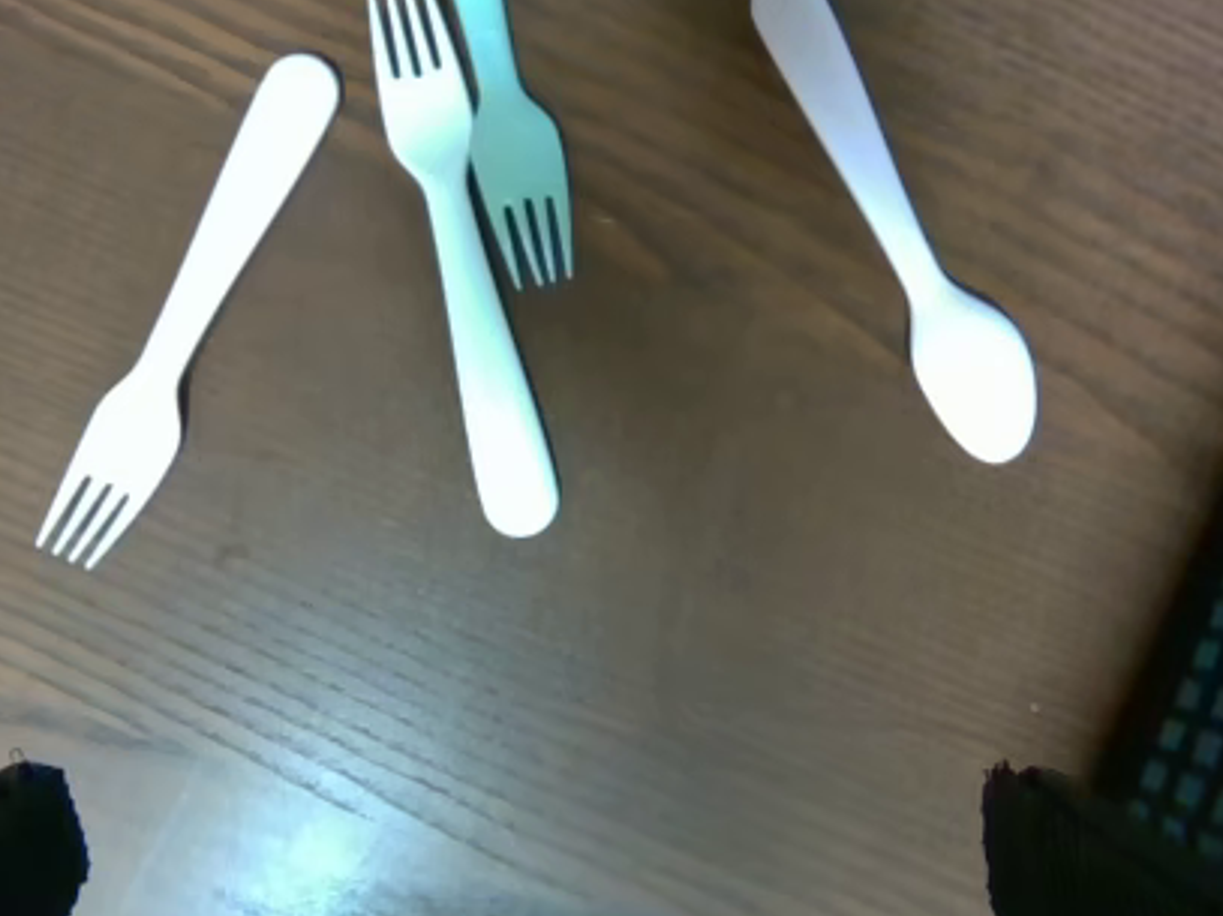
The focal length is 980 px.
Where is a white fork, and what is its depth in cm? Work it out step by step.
Location: (124, 458)
Edges: (72, 559), (321, 62)
Apparent size = sqrt((321 - 72)^2 + (559 - 62)^2) = 556 px
Real size: about 16.3 cm
Distance from the camera = focal length * real size / apparent size = 980 * 16.3 / 556 = 28.7 cm
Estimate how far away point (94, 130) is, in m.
0.29
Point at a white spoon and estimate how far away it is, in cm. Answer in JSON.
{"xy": [972, 358], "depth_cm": 28.6}
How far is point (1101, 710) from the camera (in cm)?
29.1
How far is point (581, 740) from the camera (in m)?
0.29
